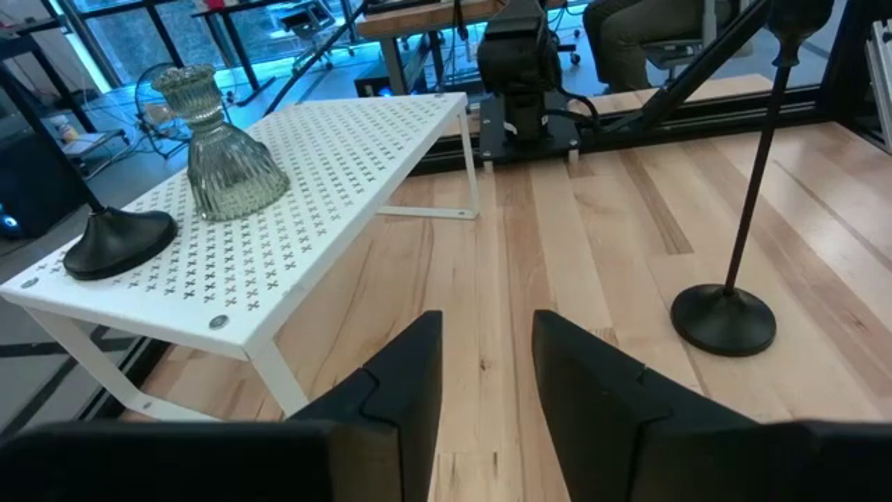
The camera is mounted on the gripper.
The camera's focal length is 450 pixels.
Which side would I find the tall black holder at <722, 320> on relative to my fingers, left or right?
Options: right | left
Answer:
right
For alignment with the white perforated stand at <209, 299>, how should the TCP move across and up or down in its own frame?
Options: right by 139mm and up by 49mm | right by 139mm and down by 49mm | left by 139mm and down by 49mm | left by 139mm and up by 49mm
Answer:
left by 139mm and down by 49mm
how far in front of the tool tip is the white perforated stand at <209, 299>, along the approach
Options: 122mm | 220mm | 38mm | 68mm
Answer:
122mm
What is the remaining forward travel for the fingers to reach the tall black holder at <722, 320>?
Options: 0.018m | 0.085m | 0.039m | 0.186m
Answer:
0.186m
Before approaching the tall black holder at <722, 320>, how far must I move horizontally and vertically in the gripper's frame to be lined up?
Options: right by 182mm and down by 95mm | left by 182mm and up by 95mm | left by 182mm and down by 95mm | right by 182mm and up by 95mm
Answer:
right by 182mm and down by 95mm
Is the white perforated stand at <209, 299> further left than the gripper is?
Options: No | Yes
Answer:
Yes
